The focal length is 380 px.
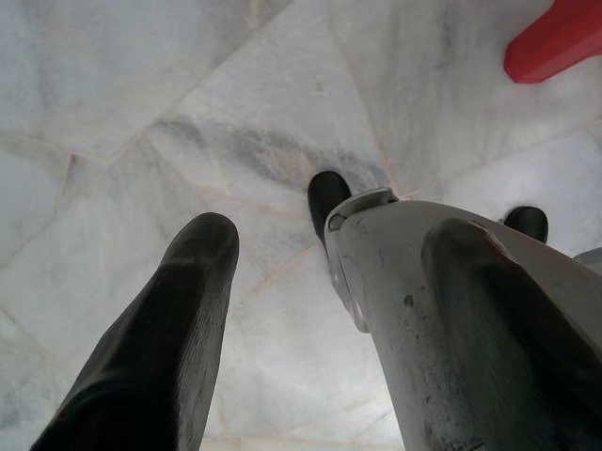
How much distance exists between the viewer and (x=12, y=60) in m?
0.611

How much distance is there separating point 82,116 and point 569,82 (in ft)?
2.581

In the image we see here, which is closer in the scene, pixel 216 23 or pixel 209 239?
pixel 209 239

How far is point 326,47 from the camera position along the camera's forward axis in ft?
1.960

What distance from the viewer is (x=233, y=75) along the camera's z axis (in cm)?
60.4

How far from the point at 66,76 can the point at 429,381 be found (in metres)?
0.721

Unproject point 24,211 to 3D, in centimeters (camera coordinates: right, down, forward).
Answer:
(-47.0, -2.5, 63.4)

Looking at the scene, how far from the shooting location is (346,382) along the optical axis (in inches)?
25.43

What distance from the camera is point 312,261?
626 mm

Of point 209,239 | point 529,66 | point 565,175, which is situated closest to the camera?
point 209,239

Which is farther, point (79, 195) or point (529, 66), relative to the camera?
point (79, 195)

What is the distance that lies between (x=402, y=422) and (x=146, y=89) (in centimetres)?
63.7

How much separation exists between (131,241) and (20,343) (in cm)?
27.2

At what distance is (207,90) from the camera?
0.607m

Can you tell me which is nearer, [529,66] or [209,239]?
[209,239]

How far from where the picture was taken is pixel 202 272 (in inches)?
2.81

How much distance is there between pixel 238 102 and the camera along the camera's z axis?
60.8cm

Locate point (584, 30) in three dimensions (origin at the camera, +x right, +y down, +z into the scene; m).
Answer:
(0.343, -0.240, 0.460)

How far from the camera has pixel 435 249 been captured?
3.80 inches

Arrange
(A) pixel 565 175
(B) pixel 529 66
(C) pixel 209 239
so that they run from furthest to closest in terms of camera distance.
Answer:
(A) pixel 565 175 > (B) pixel 529 66 > (C) pixel 209 239

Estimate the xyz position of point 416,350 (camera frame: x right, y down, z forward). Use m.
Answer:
(0.033, 0.036, 0.110)

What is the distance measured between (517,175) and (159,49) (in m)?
0.612

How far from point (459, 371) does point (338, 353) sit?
0.588 metres
